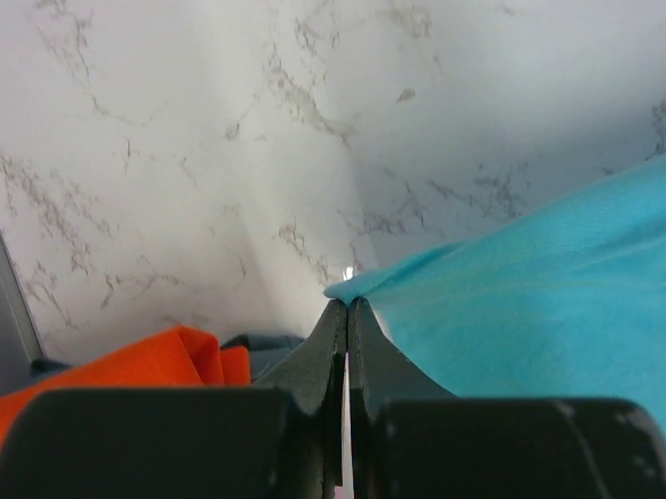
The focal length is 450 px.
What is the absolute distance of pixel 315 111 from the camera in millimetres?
280

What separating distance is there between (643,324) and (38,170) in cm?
40.7

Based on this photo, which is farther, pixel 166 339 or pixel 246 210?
pixel 246 210

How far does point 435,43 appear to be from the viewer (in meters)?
0.266

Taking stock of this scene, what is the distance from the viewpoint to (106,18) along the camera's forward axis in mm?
291

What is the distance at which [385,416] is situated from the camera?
3.4cm

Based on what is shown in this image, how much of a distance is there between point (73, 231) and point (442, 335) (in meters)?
0.253

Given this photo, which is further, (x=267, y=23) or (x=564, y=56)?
(x=267, y=23)

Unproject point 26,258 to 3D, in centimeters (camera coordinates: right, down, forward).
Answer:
(-21.2, 0.6, 31.6)

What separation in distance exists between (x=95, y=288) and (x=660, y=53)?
385mm

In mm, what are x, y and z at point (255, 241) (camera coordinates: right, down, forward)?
(-50, -5, 294)

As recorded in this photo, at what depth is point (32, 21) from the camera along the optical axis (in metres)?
0.298

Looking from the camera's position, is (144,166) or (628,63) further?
(144,166)

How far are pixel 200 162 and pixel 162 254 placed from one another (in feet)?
0.217

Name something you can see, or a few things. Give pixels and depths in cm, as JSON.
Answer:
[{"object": "turquoise t-shirt", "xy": [575, 298], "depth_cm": 25.6}]

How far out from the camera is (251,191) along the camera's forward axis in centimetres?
29.1

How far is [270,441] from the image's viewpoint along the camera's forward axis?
1.29 inches

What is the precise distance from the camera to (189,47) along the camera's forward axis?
286mm
